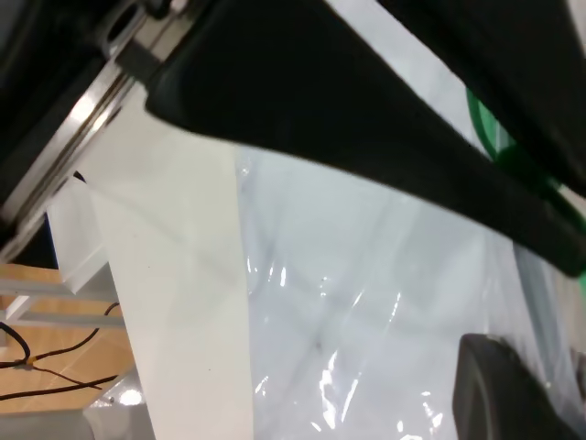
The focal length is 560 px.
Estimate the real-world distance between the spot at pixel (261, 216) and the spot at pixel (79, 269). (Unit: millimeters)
784

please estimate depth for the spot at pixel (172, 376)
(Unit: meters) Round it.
0.34

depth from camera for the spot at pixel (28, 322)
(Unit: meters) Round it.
1.04

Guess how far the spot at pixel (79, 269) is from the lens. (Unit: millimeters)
1007

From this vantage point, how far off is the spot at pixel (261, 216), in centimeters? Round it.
32

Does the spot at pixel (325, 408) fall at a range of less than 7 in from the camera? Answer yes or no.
No.

